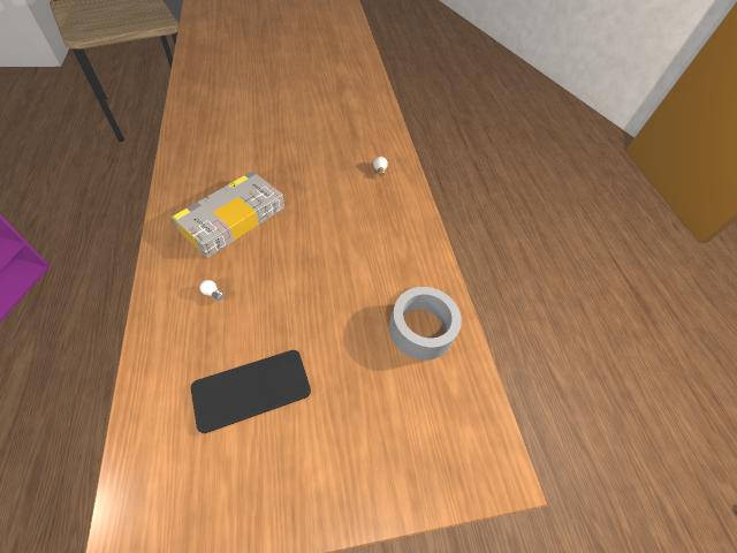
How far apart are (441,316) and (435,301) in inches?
1.21

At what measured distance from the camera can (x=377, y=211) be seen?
0.788 m

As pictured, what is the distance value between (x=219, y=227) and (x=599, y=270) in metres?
1.638

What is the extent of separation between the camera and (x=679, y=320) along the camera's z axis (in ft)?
5.289

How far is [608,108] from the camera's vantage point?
239.0cm

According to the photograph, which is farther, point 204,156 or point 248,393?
point 204,156

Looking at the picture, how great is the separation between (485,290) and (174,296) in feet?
4.097

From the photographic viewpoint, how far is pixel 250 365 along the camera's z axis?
0.579 m

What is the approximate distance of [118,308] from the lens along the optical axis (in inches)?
56.02

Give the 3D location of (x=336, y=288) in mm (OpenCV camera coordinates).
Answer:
(-54, 21, 677)

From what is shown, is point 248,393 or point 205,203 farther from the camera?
point 205,203

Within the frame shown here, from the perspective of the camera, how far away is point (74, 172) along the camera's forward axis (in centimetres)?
177.7

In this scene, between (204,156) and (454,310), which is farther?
(204,156)

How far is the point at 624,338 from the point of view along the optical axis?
5.059 feet

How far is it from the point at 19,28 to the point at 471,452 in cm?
287.1

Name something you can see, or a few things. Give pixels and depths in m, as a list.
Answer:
- box [228, 213]: 0.702 m
- phone [249, 391]: 0.558 m

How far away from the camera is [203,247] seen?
663 mm

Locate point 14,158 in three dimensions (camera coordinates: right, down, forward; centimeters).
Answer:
(-159.8, -53.3, 179.2)
